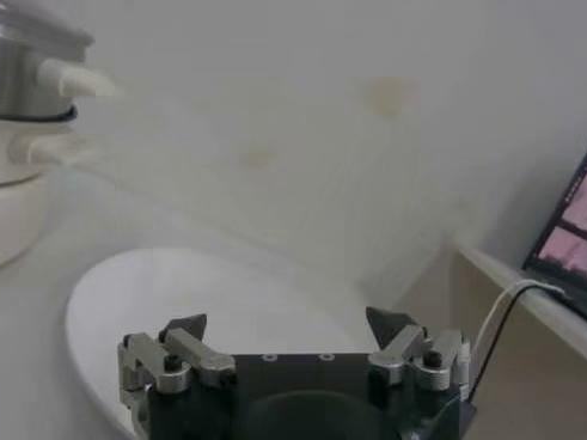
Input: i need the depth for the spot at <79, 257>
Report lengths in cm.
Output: 42.1 centimeters
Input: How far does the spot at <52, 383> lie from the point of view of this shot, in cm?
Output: 26.7 centimeters
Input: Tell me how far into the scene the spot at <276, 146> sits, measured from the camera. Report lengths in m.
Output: 0.665 meters
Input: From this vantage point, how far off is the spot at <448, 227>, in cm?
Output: 72.9 centimeters
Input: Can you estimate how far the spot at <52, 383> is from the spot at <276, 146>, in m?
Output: 0.486 meters
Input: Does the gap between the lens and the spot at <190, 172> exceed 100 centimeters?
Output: no
